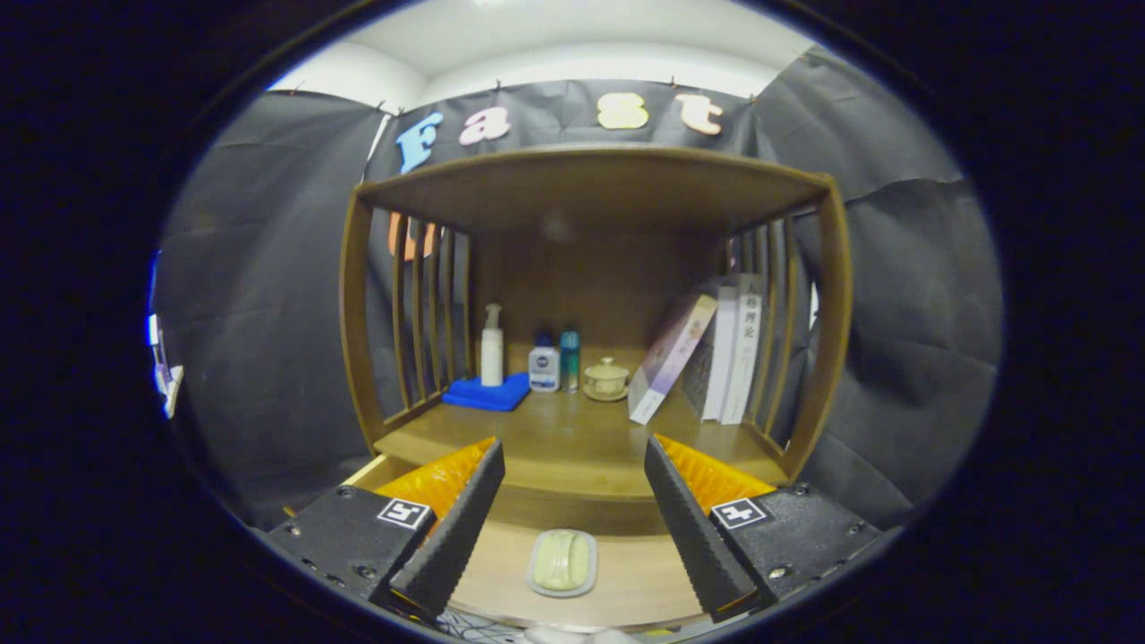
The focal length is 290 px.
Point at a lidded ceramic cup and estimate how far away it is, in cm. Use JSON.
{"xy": [606, 377], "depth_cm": 50.5}
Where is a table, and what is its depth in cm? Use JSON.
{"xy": [572, 447], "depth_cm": 35.1}
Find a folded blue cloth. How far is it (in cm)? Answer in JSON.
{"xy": [487, 394], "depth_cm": 48.0}
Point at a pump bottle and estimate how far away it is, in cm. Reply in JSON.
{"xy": [491, 347], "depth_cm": 55.4}
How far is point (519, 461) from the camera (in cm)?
31.3
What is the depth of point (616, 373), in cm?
51.4
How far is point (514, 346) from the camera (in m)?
0.60
